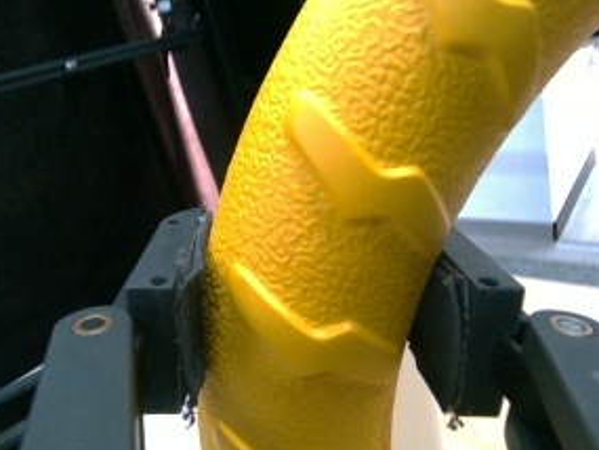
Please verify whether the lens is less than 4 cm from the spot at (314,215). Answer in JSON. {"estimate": false}
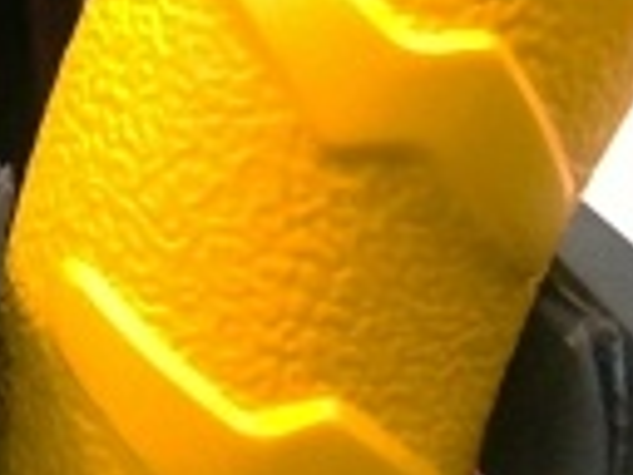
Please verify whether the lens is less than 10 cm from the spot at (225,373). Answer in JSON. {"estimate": true}
